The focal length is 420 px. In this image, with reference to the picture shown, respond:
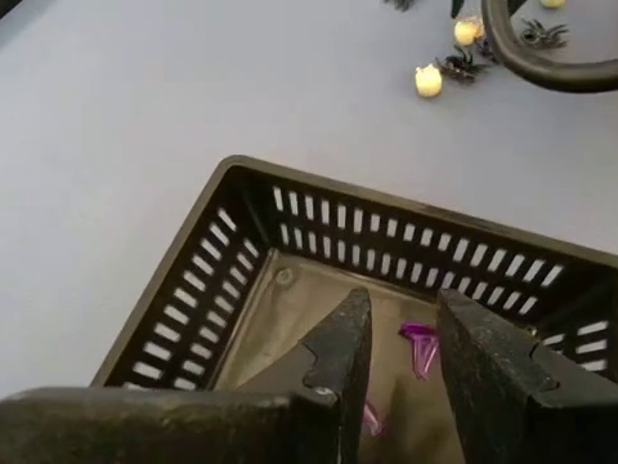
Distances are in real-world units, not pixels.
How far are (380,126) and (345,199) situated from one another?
0.317ft

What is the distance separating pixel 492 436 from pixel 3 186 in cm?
27.2

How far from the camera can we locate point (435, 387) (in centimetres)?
16.6

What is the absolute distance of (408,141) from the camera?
8.98 inches

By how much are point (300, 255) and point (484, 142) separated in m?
0.120

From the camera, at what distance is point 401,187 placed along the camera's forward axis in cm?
21.5

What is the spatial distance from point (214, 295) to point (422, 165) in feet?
0.414

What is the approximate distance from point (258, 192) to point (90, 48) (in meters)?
0.202

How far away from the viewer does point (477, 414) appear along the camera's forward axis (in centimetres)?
7.3

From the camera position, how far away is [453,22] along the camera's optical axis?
26.8cm

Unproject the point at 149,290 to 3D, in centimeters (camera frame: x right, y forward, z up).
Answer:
(-5.2, 14.3, -1.9)

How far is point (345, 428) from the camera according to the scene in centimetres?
6.4

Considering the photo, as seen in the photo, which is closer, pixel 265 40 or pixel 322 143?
pixel 322 143

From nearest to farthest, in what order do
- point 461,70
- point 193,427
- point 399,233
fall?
point 193,427
point 399,233
point 461,70

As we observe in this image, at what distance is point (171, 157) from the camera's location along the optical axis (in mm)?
241

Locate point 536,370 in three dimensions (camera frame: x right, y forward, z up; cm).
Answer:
(3.5, 5.9, -2.1)

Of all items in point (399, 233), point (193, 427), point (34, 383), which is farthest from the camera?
point (34, 383)

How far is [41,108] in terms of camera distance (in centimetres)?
27.0

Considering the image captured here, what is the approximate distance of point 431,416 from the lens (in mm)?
161

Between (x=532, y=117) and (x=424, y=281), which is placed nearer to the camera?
(x=424, y=281)

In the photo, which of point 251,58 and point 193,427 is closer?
point 193,427

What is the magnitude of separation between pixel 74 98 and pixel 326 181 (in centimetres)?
19.9

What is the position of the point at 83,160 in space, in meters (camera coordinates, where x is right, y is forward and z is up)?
(-0.126, 0.247, 0.040)
